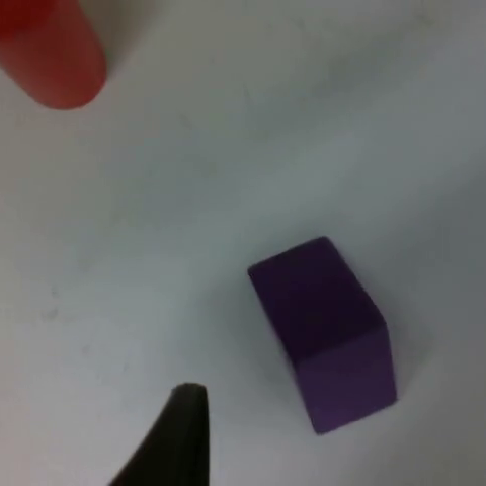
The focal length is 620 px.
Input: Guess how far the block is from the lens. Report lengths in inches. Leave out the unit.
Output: 6.9
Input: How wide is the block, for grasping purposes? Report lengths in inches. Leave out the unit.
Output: 1.2
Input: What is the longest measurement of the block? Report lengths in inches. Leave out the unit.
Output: 2.3
